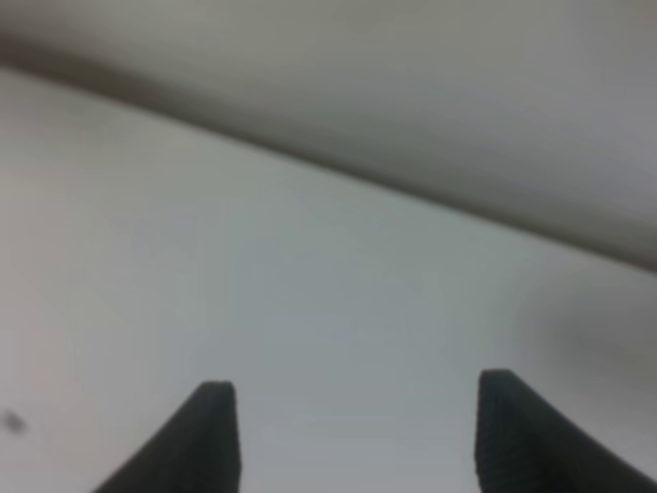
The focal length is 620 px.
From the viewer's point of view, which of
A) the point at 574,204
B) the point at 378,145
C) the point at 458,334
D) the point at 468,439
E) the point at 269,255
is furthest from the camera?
the point at 378,145

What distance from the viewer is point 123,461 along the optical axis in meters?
0.32

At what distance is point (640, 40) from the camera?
0.26 m

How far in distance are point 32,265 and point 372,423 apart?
0.738 feet

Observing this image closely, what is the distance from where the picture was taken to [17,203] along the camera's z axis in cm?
40.0

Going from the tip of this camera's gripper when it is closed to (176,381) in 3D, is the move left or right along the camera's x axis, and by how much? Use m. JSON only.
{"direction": "left", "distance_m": 0.084}

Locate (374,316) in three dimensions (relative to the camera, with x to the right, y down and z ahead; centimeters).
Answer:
(2.6, 3.5, 33.1)

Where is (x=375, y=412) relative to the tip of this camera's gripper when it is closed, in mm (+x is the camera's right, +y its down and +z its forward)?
(20, 50, 189)

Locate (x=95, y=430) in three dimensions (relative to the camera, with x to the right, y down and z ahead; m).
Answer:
(-0.120, 0.093, 0.324)

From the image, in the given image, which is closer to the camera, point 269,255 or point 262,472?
point 262,472

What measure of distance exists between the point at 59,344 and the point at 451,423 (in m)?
0.22

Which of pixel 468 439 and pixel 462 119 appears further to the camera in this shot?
pixel 462 119

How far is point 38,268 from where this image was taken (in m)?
0.37

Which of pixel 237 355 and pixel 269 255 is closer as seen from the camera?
pixel 237 355

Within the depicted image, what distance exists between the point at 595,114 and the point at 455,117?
79mm

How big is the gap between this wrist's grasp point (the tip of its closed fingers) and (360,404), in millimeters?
197

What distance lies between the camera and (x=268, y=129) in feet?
1.55

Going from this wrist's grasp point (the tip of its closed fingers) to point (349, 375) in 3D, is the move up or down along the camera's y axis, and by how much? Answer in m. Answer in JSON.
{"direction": "down", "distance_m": 0.034}

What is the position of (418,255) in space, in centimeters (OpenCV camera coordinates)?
(5.1, 0.3, 34.4)

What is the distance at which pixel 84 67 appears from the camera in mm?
515

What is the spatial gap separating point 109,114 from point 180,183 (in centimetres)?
8.4

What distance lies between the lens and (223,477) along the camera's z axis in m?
0.10

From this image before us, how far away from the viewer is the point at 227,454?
0.11 metres

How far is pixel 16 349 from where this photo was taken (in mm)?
351

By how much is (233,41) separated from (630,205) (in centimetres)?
26.2

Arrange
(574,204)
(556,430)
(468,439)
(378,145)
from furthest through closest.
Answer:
(378,145) > (574,204) > (468,439) > (556,430)

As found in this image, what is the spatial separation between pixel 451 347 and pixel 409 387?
0.03 metres
